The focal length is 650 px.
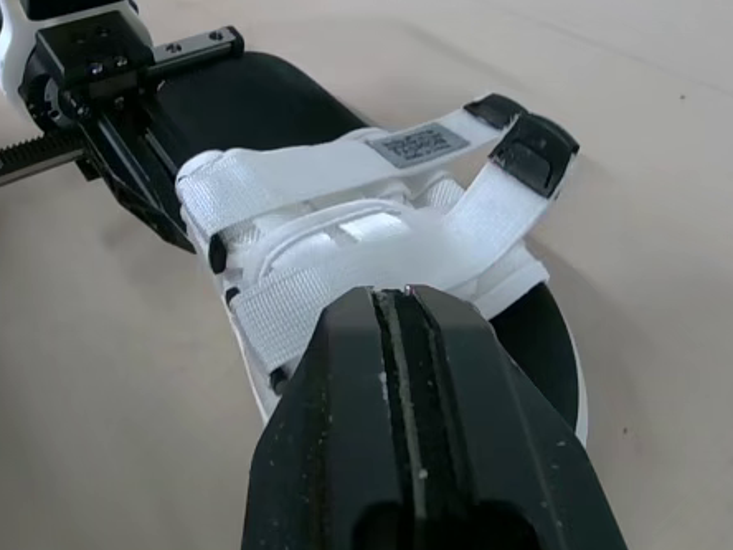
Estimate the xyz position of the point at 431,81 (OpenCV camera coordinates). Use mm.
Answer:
(33, -98, 325)

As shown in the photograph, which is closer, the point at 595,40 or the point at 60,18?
the point at 60,18

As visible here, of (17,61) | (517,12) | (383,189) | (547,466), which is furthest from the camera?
(517,12)

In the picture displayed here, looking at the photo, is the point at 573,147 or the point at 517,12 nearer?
the point at 573,147

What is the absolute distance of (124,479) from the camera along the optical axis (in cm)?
20.2

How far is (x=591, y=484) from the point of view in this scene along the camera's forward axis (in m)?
0.064

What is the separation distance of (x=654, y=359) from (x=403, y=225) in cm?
9.7

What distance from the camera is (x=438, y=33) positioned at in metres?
0.355

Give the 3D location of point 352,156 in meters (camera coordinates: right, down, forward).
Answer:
(-0.004, -0.034, 0.184)

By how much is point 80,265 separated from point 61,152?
49mm

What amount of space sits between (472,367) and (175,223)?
15.9 centimetres

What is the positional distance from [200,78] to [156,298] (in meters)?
0.088

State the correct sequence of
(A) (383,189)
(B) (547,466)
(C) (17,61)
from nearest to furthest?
1. (B) (547,466)
2. (A) (383,189)
3. (C) (17,61)

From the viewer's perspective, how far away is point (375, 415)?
0.064 meters

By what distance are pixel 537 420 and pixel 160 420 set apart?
0.173m

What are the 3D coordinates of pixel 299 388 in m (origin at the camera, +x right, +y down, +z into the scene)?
(-0.007, 0.013, 0.072)

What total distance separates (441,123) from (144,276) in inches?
5.22

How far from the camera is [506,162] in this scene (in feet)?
0.593

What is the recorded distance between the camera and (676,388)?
0.198 meters

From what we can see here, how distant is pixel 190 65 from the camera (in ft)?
0.816

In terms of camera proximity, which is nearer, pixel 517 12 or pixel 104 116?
pixel 104 116

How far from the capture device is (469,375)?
69 mm

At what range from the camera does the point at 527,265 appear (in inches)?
7.02
